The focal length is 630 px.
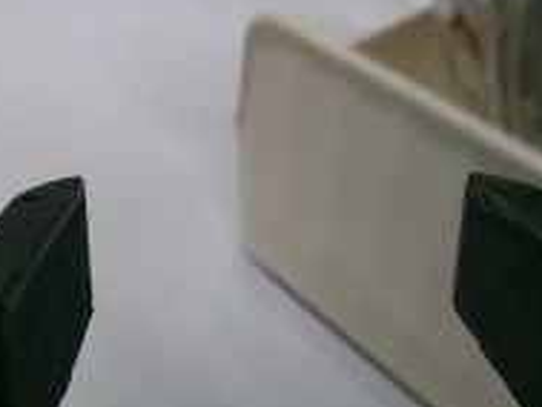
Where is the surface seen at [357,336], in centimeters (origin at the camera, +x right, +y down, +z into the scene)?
(2.3, 3.7, 17.6)

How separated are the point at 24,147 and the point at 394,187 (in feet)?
0.536

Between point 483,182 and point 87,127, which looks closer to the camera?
point 483,182

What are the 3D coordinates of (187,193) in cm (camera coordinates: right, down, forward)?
(-3.1, -0.4, 23.0)

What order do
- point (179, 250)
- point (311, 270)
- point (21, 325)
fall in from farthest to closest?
point (179, 250) → point (311, 270) → point (21, 325)

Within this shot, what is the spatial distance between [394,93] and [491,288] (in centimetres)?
4.7

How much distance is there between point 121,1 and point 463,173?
0.273 m

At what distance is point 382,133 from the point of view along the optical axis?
13.0 centimetres

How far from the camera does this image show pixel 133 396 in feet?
0.554

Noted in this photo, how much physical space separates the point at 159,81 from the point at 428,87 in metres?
0.120

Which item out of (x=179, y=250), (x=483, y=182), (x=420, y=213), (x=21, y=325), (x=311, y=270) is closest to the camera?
(x=21, y=325)

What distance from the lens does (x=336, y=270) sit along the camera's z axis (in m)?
0.167

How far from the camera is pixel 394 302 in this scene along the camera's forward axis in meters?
0.156

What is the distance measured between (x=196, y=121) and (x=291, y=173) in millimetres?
113

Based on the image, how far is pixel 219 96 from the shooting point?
11.08 inches

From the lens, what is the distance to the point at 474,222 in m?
0.094

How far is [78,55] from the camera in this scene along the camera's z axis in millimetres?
296

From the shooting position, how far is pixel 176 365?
17.8 centimetres

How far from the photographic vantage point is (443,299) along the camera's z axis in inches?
5.64

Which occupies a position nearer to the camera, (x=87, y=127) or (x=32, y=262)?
(x=32, y=262)

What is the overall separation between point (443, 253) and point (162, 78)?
18.8cm

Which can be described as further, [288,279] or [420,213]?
[288,279]

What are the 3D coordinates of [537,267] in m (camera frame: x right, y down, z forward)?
(0.033, 0.008, 0.081)
